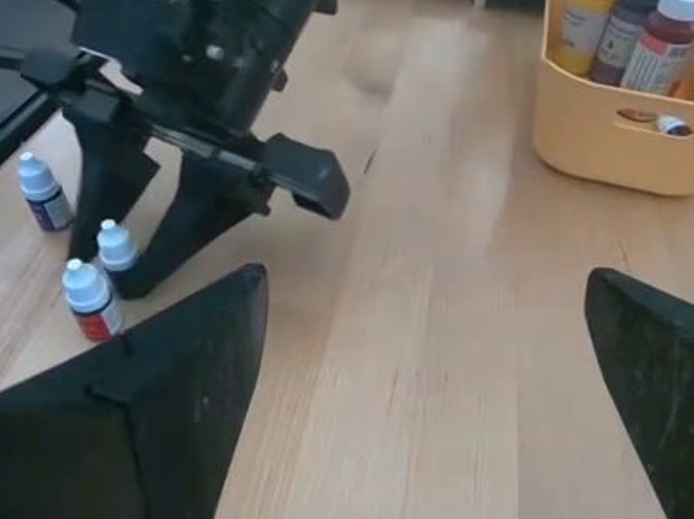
Query: To make the red-capped bottle at (658, 62)'s bounding box enclose the round blue-capped food coloring bottle at (44, 193) as well, do you extend it on the right or left side?
Result: Left.
Query: Which side edge of the image is the red-capped bottle at (658, 62) not nearer to than the round blue-capped food coloring bottle at (44, 193), left or right?
Result: Left.
Query: With y growing downward, would a filter keeping objects whose y is greater than the y of the round blue-capped food coloring bottle at (44, 193) keep the red-capped bottle at (658, 62)?
Result: No.
Query: If you crop this photo from the top edge downward, is the round blue-capped food coloring bottle at (44, 193) the last of the two to be cut away, compared with the red-capped bottle at (658, 62)?
Result: Yes.
